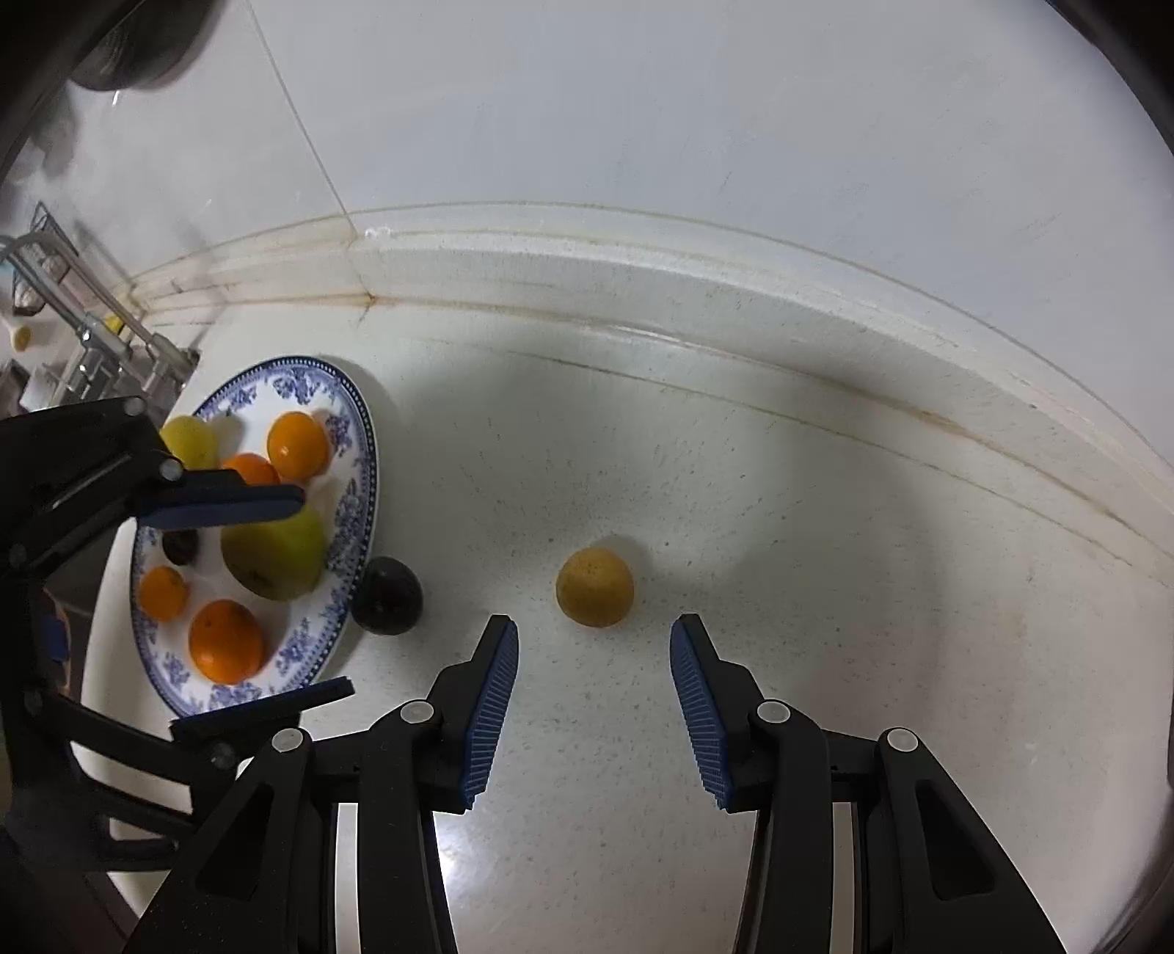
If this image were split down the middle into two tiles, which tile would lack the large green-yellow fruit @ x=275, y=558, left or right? Right
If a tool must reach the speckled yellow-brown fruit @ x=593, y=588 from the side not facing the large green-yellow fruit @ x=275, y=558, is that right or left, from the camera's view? Right
